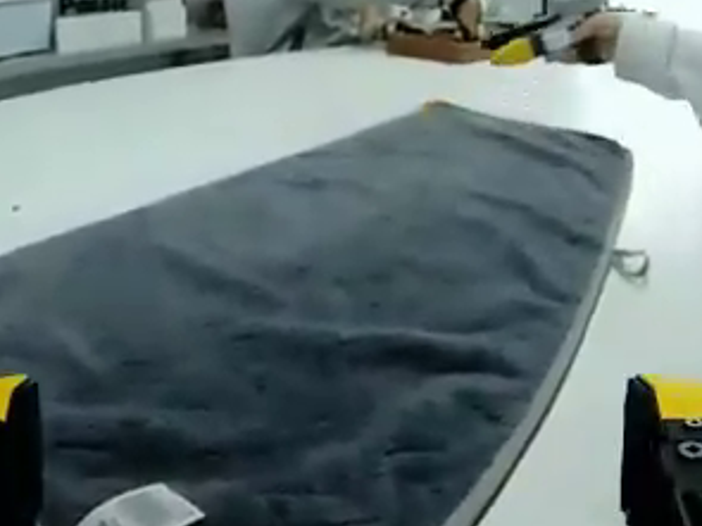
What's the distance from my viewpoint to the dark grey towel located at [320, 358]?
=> ~24.7 centimeters
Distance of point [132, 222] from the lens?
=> ~36.1 centimeters
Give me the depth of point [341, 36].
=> ~165.9 centimeters
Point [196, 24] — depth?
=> ~270.2 centimeters
